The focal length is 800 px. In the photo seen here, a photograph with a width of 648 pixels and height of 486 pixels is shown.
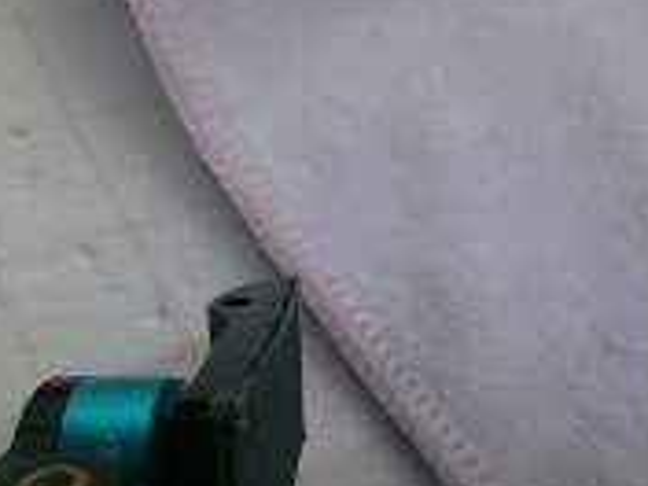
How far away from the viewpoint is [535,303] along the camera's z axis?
119 millimetres

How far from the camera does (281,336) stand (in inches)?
3.30

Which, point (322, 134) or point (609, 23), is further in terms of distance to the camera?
point (609, 23)

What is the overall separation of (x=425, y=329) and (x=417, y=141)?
42mm

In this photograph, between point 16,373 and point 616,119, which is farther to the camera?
point 616,119

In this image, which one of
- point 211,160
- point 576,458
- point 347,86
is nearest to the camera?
point 576,458

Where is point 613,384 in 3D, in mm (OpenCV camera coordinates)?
(42, 21, 112)

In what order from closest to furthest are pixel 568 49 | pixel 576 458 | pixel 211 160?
pixel 576 458
pixel 211 160
pixel 568 49

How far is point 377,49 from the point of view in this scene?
15.7 centimetres

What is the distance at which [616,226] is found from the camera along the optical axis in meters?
0.143

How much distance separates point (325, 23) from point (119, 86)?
0.133 ft

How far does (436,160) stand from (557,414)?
0.165 feet

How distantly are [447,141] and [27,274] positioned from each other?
0.071m

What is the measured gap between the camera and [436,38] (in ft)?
0.539

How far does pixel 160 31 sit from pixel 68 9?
0.031 meters

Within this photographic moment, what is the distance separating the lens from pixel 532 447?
0.099m

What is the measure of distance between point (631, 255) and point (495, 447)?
57 mm

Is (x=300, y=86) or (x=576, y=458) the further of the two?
(x=300, y=86)

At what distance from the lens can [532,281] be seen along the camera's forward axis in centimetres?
12.3

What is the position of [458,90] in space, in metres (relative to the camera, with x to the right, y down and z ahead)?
(0.026, -0.029, 0.155)

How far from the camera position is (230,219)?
0.121m

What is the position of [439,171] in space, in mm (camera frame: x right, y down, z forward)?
(20, -12, 134)

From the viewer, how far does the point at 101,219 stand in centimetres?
12.7
